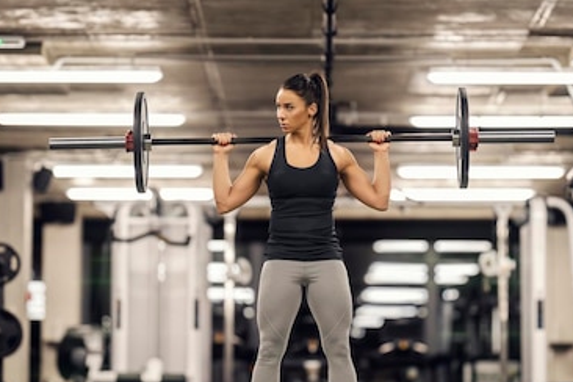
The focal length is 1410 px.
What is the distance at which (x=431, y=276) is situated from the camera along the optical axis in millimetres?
21784

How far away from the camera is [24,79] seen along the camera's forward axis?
11.7 metres

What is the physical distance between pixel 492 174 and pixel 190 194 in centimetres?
379

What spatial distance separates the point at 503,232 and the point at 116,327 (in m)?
3.74

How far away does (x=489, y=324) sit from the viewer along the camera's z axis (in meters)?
17.9

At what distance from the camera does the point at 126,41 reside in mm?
11367

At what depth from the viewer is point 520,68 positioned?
1171 centimetres

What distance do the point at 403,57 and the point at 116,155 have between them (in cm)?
479

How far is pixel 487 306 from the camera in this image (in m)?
16.7

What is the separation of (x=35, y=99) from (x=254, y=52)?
265cm

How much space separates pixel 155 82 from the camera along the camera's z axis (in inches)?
492

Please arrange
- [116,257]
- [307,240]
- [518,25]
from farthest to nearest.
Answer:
[116,257] > [518,25] > [307,240]

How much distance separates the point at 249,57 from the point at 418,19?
1.76m

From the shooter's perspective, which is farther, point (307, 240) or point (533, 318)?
point (533, 318)

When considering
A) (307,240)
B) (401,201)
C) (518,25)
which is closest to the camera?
(307,240)

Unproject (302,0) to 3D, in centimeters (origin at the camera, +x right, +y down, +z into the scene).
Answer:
(12, -136, 1014)

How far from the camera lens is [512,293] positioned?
19.7 metres

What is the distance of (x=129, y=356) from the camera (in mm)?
13477

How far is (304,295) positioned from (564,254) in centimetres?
1202

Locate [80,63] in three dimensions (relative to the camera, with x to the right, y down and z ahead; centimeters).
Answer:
(-170, -105, 1172)

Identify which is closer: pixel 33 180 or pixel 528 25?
pixel 528 25

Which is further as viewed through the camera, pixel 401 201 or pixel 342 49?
pixel 401 201

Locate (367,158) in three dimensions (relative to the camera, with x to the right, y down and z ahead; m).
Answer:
(0.91, -0.36, 15.85)
